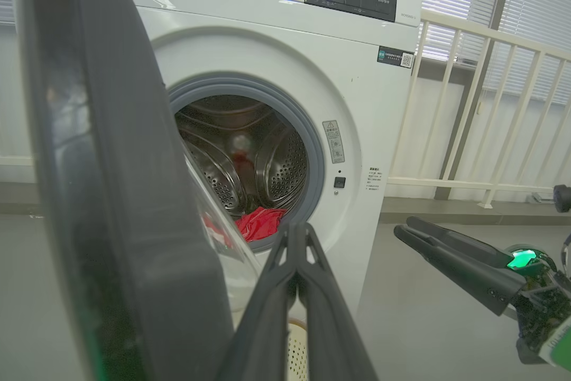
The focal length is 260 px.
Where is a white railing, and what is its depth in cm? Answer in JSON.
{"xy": [543, 51], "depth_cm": 142.2}
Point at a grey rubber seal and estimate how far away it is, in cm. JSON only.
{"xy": [221, 83], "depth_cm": 41.1}
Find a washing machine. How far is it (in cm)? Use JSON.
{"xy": [285, 70], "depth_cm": 42.0}
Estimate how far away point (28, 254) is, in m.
0.939
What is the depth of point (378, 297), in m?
0.928
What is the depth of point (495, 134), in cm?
167.4
